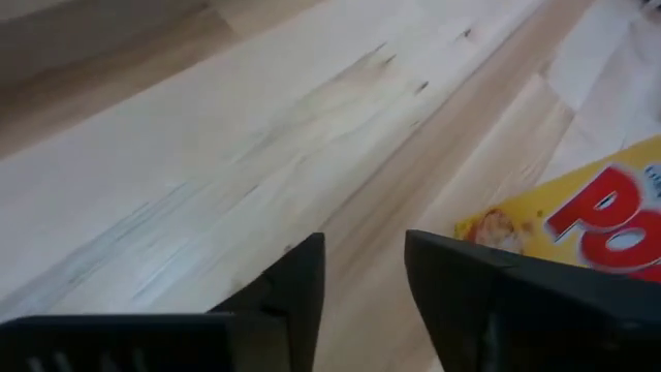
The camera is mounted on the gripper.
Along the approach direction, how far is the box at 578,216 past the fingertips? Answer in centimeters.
1.7 cm.
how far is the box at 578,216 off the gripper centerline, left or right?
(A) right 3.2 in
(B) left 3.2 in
(A)
